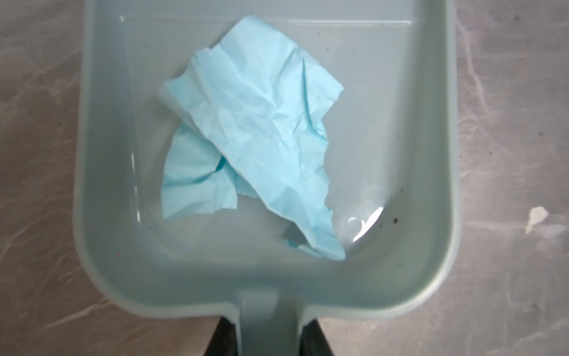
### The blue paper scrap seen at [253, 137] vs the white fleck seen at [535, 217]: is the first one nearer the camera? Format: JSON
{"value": true}

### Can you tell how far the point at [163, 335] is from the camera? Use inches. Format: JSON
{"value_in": 4.9}

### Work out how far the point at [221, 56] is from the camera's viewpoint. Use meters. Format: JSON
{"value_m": 0.085}

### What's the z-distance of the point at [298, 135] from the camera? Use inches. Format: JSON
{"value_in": 3.6}

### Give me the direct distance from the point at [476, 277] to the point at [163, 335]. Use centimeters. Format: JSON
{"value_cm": 15.9}

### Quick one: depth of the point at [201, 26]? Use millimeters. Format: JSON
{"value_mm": 90}

